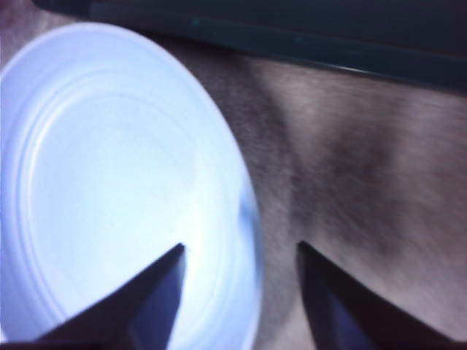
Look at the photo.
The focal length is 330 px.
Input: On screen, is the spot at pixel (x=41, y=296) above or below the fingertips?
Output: below
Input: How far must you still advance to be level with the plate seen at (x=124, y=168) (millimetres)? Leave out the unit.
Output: 60
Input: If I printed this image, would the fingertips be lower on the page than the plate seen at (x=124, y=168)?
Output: yes
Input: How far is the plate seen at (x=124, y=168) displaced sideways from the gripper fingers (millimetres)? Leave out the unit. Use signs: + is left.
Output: 62
